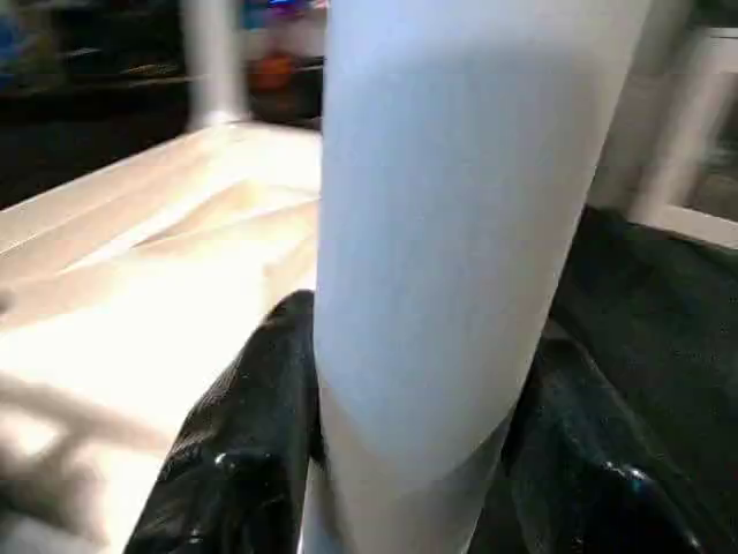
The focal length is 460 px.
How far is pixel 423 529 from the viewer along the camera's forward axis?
8.8cm

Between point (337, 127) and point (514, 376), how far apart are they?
0.051 m

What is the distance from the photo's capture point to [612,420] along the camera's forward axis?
0.066m

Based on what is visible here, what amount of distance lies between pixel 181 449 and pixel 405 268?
39mm

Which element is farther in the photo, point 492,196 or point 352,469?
point 352,469

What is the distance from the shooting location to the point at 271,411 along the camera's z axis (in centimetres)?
6.8

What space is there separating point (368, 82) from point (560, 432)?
0.192 ft

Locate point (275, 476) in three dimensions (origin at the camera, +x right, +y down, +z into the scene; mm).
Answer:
(-13, 27, 63)

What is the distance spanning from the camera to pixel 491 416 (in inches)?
3.11

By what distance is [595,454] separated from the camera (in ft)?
0.206

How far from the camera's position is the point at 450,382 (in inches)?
2.85

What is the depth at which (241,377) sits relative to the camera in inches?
2.86

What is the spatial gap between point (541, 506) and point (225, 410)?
0.175 feet

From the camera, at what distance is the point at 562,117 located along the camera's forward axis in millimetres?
57

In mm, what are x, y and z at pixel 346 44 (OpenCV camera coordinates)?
(-3, -31, 60)

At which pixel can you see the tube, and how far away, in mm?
[449, 232], 62 mm
